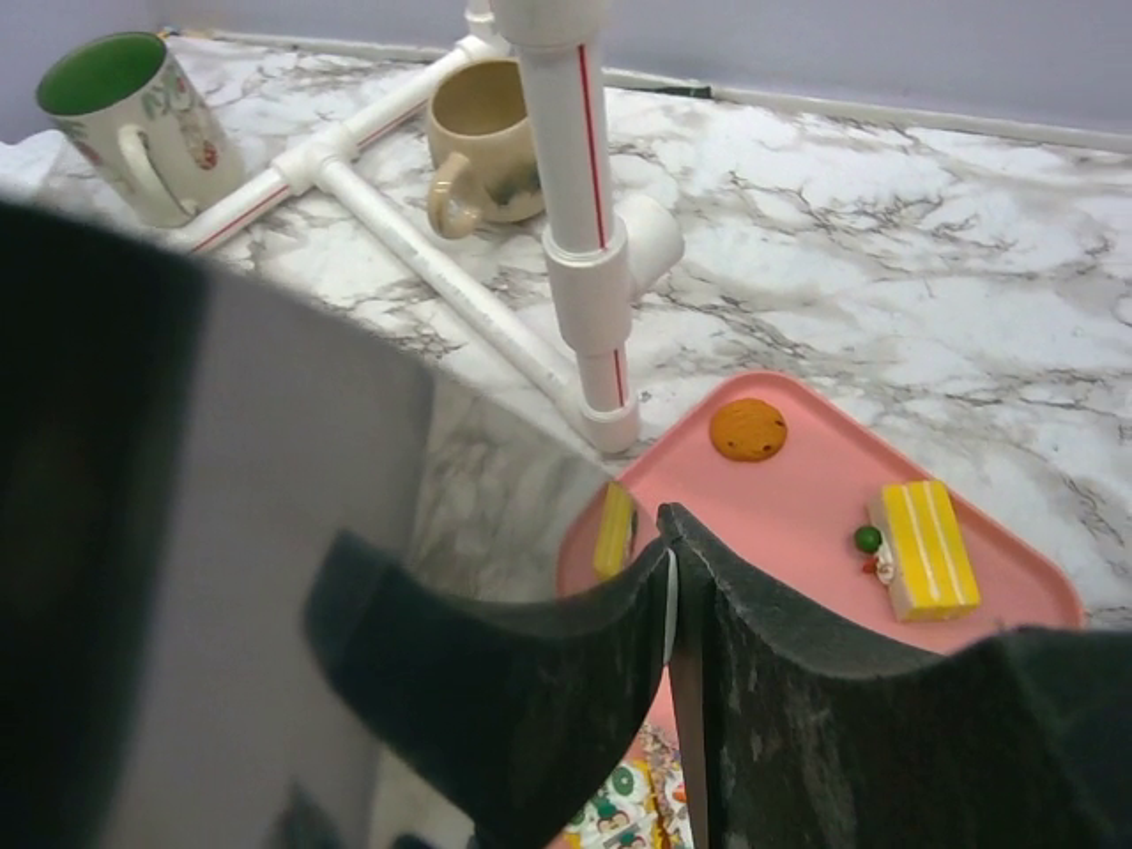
Determine the physical width of the cookie at (747, 430). [centimeters]
=> 4.4 cm
How far off is the yellow cake slice at (929, 547) from the cookie at (747, 430) (centimeters)?
=> 11.5 cm
Compute the real length of the yellow cake slice at (929, 547). [centimeters]
=> 6.9 cm
the yellow cake slice at (929, 547), width
[centimeters]
=> 4.1 cm
Looking at this photo, what's the depth of the cookie at (747, 430) (centimeters)?
=> 40.7 cm
